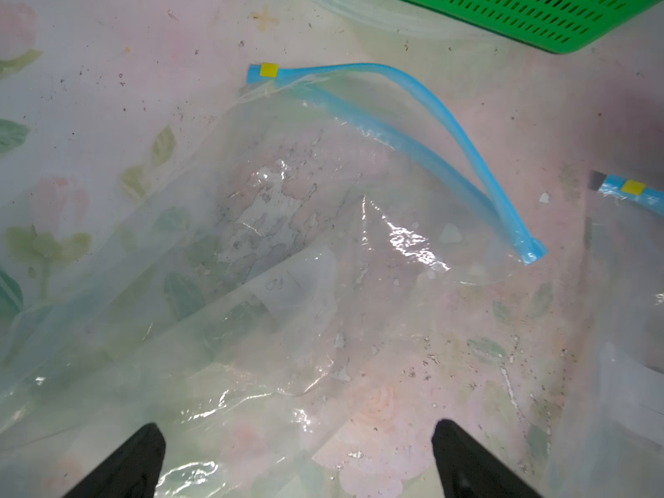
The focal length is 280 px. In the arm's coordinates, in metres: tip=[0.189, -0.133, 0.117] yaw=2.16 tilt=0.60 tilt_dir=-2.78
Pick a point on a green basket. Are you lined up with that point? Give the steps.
Green basket: pixel (559, 26)
Where the gripper would land if it went straight down: (273, 358)
Error right in the picture ≈ 0.238 m
Error up in the picture ≈ 0.257 m
Picture right, in the arm's axes = (cos(yaw), sin(yaw)) = (cos(2.16), sin(2.16)) = (-0.556, 0.831)
Picture up, in the arm's axes = (-sin(yaw), cos(yaw)) = (-0.831, -0.556)
Move = error right × picture right + error up × picture up = 0.238 × (-0.556, 0.831) + 0.257 × (-0.831, -0.556) = (-0.346, 0.055) m
Target = tip + move = (0.189, -0.133) + (-0.346, 0.055) = (-0.157, -0.078) m
Length of the move = √((-0.346)² + 0.055²) = 0.350 m
Lined up (within 0.02 m)? 0.350 ≥ 0.02, so no
